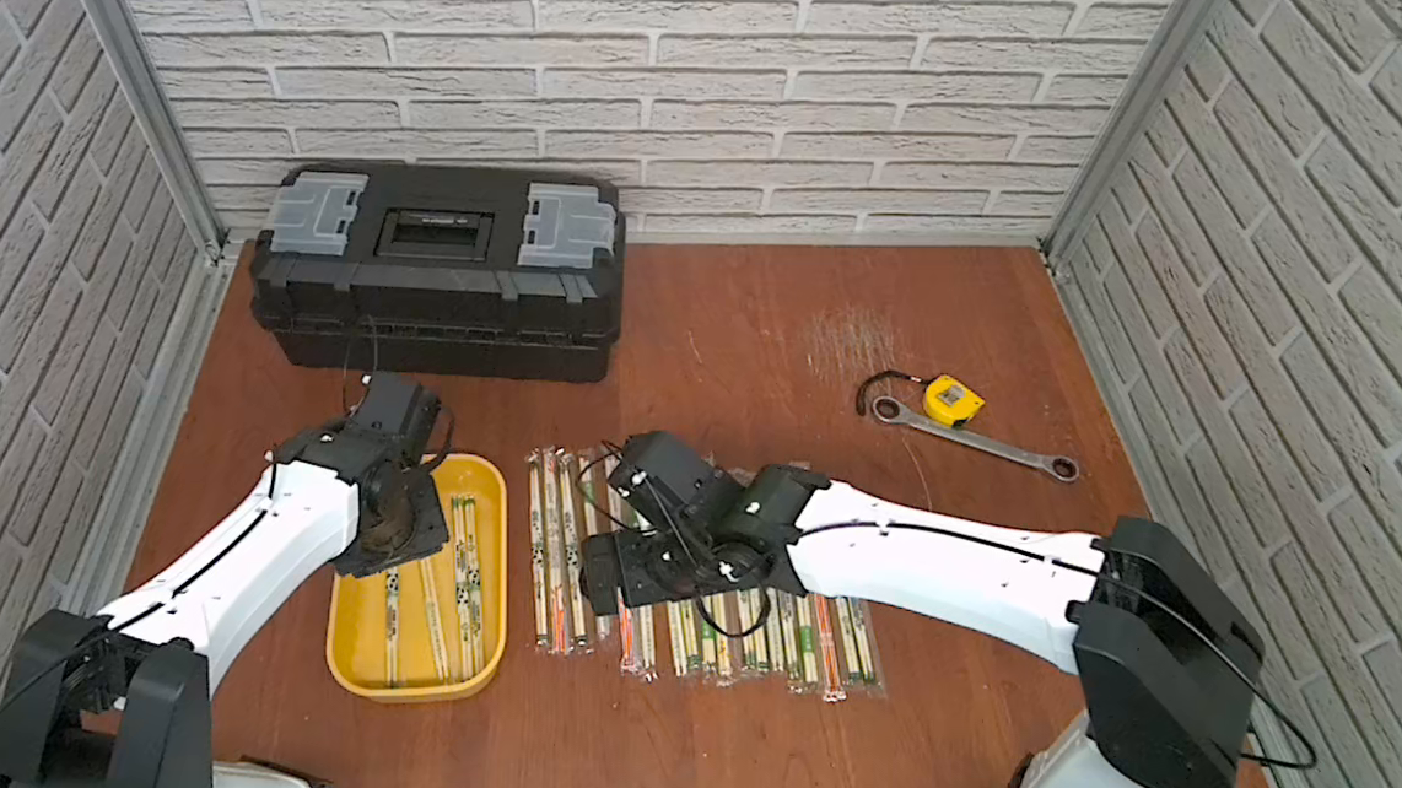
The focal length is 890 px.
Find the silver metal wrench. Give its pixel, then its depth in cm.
(893, 411), 105.3 cm
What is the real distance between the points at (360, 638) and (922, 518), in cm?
57.7
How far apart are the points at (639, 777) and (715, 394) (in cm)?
43.7
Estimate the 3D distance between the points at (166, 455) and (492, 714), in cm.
48.8
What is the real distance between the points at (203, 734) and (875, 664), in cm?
64.7
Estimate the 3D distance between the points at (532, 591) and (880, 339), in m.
0.542
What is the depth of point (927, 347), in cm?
112.1
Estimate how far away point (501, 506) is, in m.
0.908
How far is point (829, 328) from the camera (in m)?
1.143
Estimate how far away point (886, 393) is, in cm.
107.6
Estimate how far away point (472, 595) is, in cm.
90.6
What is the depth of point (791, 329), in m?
1.141
